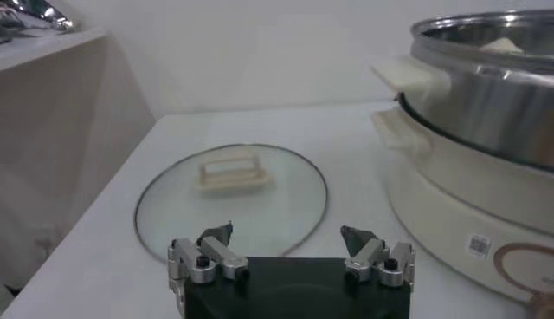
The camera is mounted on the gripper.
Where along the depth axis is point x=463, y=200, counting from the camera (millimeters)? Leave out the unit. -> 259
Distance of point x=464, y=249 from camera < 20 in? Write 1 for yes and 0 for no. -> 1
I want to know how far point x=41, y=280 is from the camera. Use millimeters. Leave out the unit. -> 323
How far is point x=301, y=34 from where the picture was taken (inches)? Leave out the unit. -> 24.1
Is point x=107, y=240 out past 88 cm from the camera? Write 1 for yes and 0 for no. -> 0
